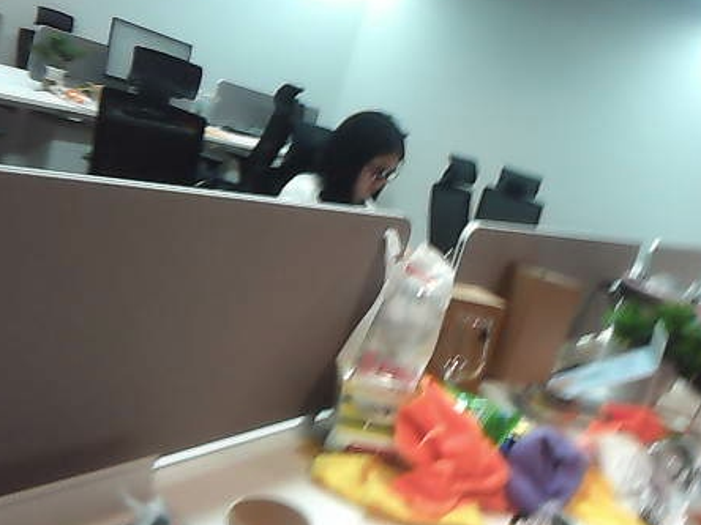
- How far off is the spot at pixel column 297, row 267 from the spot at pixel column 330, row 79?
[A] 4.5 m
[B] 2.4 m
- [A]
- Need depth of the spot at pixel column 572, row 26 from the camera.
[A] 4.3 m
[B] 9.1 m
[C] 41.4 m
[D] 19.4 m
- [A]
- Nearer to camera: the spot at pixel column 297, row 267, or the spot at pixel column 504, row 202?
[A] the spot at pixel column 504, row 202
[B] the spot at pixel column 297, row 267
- [B]
